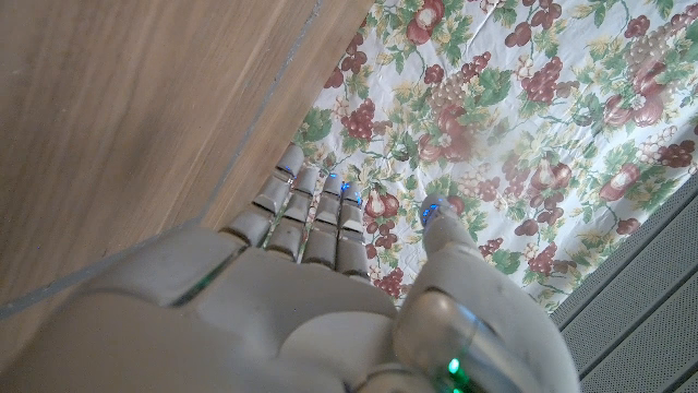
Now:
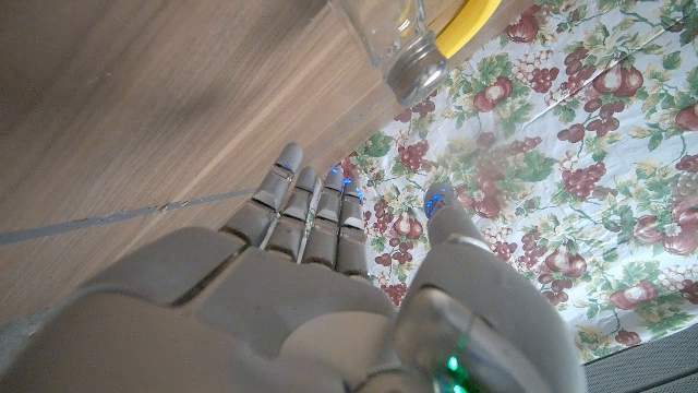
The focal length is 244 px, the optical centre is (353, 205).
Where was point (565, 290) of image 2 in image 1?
[559, 205]
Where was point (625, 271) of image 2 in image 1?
[607, 161]
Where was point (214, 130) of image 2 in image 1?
out of view
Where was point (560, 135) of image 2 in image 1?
[507, 42]
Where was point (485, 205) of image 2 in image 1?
[455, 148]
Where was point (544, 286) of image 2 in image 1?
[538, 209]
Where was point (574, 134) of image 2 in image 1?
[521, 36]
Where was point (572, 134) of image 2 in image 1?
[518, 37]
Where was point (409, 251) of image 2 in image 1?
[392, 231]
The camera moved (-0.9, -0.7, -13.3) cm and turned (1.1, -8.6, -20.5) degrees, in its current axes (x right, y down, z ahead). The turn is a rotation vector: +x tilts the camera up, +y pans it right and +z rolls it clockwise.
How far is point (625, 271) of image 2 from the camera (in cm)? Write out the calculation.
Same point in image 1: (607, 161)
Lens distortion: small
Without the rotation = (607, 161) rotated by (-1.1, 8.6, 20.5) degrees = (696, 275)
Parallax in x = 696 − 625 = 71 px
Pixels from centre = 696 − 353 = 343 px
Depth = (focal length × move right − pixels from centre × move ahead) / parallax = (244 × (-0.9) − 343 × (-13.3)) / 71 = (-219.6 − (-4561.9)) / 71 = 4342.3 / 71 = 61.2 cm
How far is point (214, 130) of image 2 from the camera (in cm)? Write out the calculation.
Same point in image 1: out of view, so can't triangulate
Depth ≈ 22.6 cm
